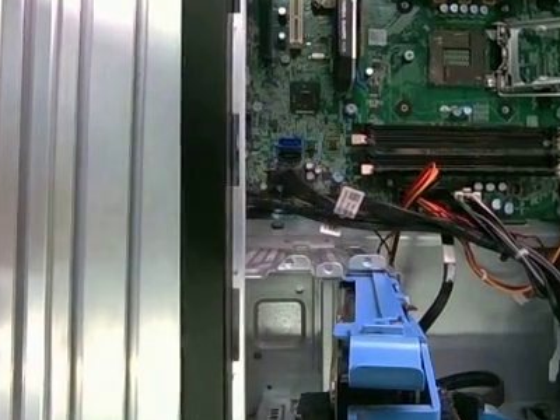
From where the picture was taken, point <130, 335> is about 42 centimetres away.
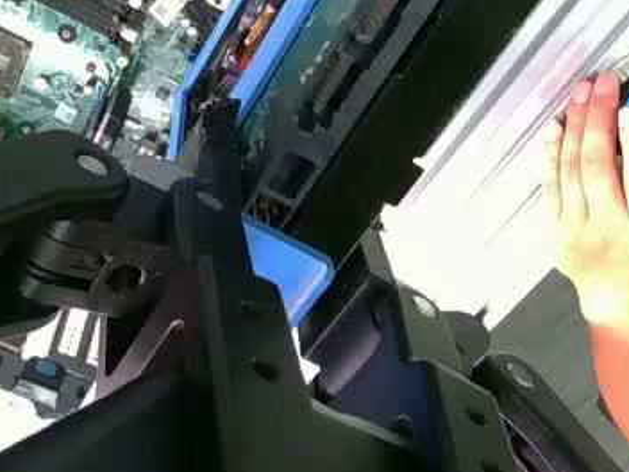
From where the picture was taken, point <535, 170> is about 54 centimetres away.
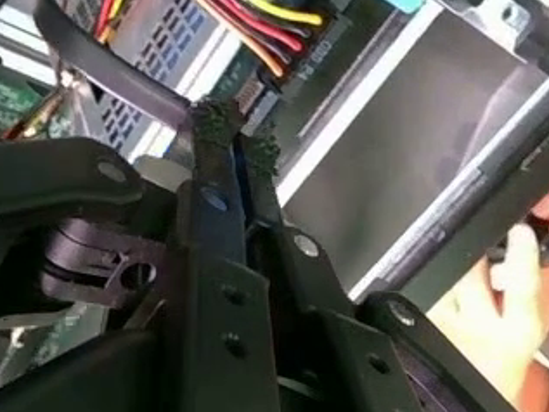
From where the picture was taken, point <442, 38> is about 25 centimetres away.
